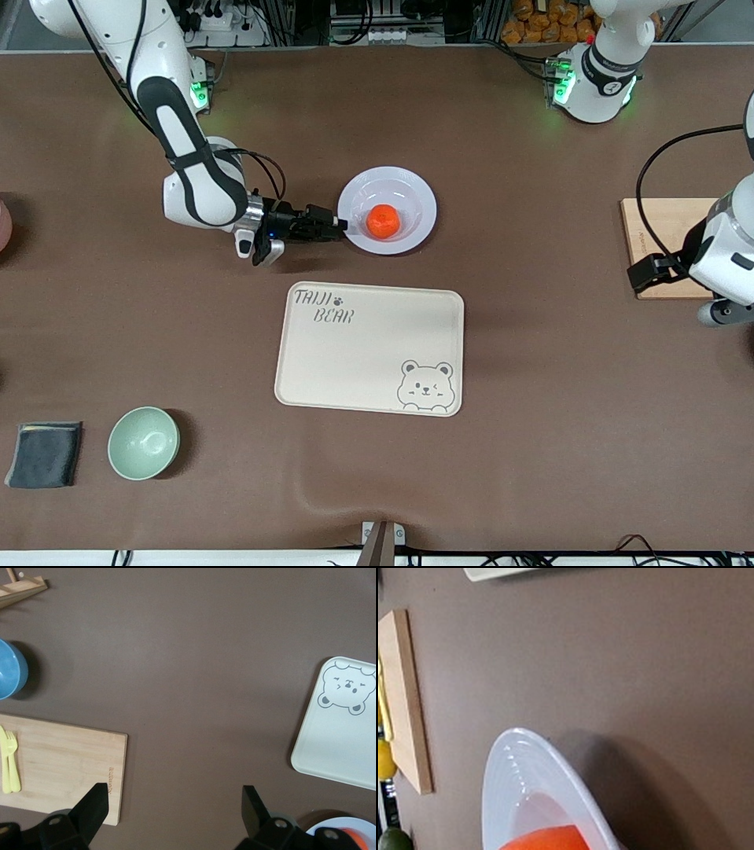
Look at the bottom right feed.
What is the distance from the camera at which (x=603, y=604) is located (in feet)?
0.78

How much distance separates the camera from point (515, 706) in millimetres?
373

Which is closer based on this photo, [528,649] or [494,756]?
[494,756]

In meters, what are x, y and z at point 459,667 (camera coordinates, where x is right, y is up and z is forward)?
(-0.090, 0.035, 0.506)

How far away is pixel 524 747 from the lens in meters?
0.25

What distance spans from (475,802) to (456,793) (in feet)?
0.28

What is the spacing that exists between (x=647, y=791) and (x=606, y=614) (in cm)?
7.4

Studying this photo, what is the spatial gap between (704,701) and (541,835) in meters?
0.10

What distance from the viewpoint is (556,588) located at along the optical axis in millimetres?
281

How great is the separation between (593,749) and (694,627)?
0.10 m

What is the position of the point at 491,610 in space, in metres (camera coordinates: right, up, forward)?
(-0.048, 0.065, 0.393)

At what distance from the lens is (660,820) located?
0.21 meters

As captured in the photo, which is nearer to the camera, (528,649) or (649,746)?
(649,746)

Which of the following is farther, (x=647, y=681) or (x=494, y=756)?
(x=494, y=756)

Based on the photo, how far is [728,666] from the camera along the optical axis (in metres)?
0.17

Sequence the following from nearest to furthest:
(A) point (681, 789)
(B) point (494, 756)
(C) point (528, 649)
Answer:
1. (A) point (681, 789)
2. (B) point (494, 756)
3. (C) point (528, 649)

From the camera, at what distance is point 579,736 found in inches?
10.99

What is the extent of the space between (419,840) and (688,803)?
0.89 meters

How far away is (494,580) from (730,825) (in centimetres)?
25.4

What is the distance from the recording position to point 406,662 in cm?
75.7

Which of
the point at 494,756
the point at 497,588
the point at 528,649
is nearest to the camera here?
the point at 494,756

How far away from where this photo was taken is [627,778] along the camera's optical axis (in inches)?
9.33

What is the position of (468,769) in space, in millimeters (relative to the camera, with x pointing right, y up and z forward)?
(-88, -56, 536)
